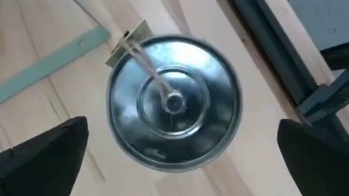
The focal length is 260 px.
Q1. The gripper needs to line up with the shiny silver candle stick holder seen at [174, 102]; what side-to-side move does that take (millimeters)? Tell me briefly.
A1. 3 mm left, more or less.

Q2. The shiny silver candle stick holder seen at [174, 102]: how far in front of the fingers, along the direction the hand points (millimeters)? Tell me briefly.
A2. The shiny silver candle stick holder seen at [174, 102]: 28 mm.

